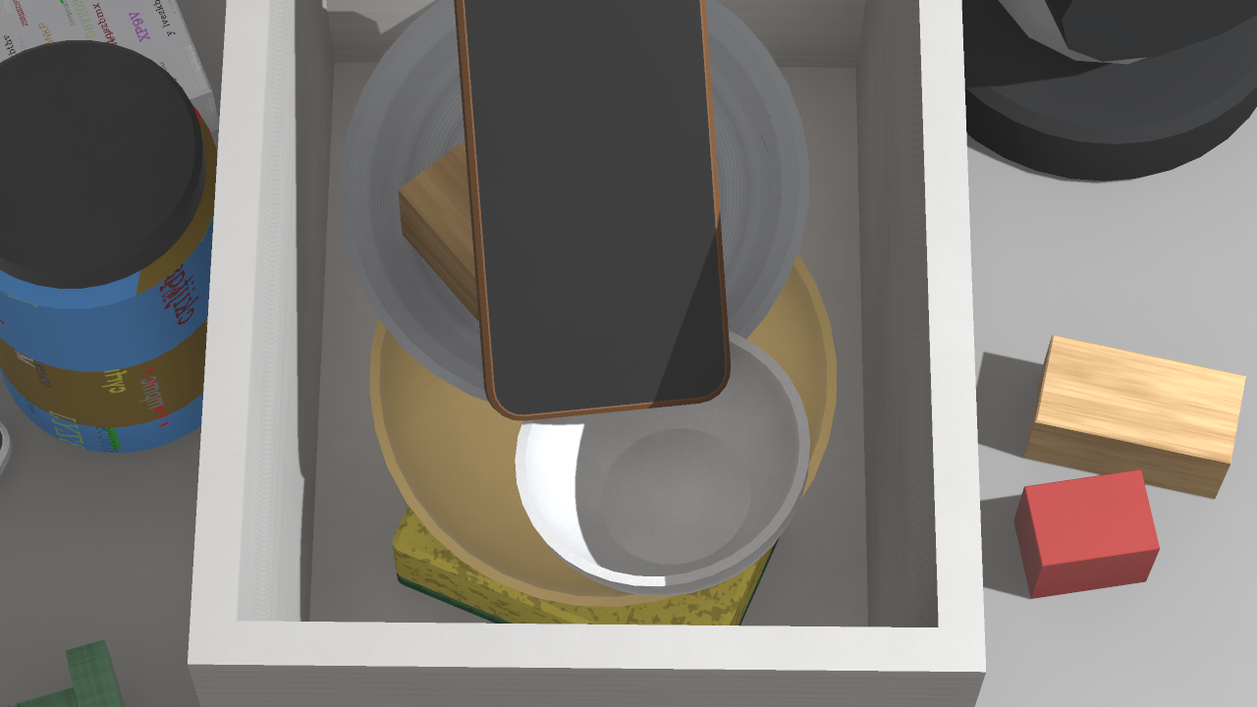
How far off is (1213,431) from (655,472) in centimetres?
19.7

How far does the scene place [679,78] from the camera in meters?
1.005

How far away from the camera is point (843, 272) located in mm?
1174

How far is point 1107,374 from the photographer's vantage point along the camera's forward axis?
1.129m

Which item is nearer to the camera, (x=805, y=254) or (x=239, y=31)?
(x=239, y=31)

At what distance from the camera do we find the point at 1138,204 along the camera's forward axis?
118.9 centimetres

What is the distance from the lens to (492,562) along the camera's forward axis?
3.514 feet

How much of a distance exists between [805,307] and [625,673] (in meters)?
0.222

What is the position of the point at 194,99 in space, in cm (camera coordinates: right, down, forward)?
(-14.3, -8.4, 117.1)

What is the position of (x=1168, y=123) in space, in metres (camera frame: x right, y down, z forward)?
(0.177, -0.075, 1.163)

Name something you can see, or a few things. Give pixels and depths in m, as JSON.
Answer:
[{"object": "block", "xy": [1135, 415], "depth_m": 1.124}, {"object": "jar", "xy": [103, 245], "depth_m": 1.026}]

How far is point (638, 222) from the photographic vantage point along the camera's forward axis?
3.304 ft

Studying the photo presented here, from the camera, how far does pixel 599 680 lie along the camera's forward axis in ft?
2.948

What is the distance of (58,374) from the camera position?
1087mm

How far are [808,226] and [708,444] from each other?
0.533ft

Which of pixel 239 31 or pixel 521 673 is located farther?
pixel 239 31

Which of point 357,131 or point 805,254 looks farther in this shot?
point 805,254

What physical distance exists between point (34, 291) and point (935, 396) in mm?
281
